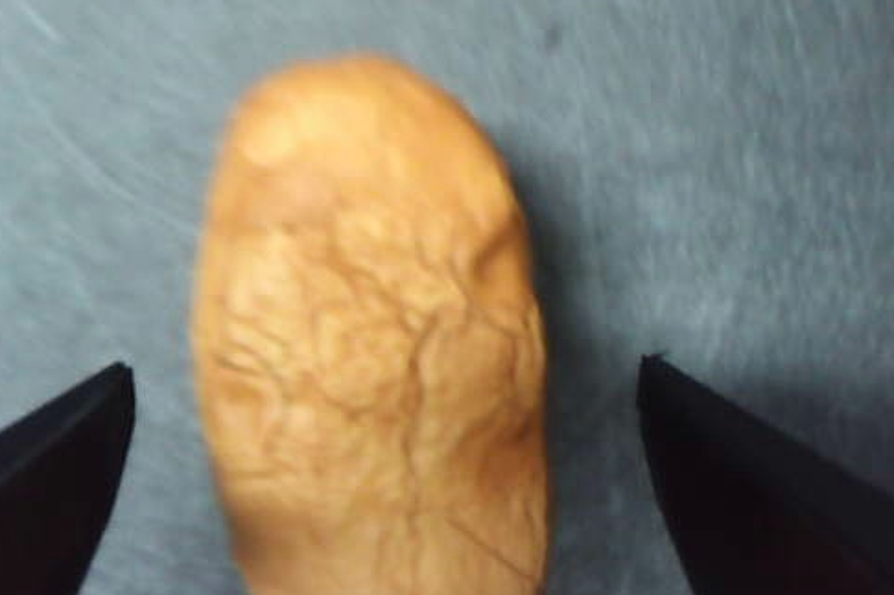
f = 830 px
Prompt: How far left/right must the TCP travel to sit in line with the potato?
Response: 0.3 cm left

